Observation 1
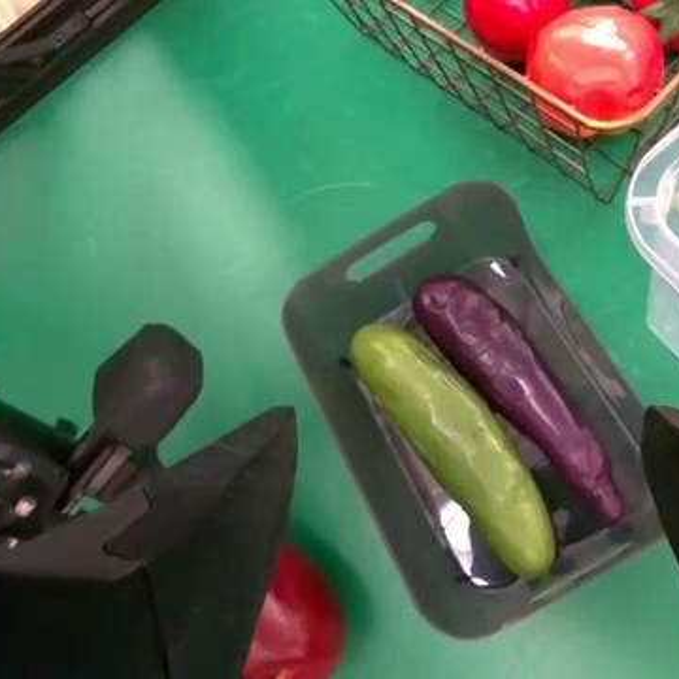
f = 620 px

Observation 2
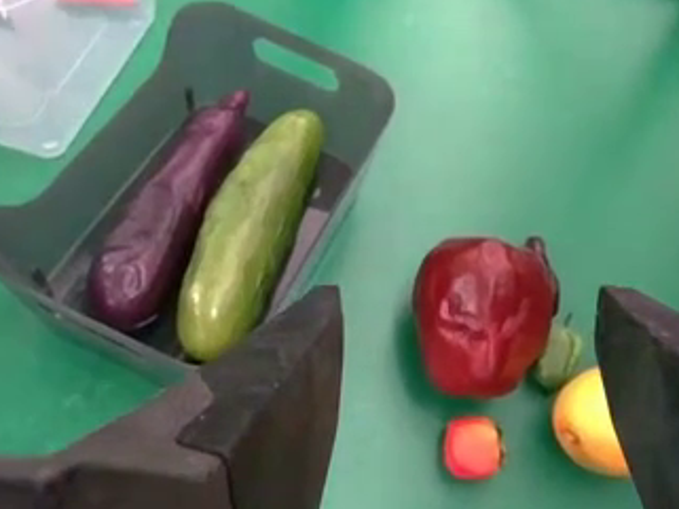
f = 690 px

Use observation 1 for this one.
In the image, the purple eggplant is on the right.
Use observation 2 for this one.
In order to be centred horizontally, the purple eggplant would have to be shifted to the right.
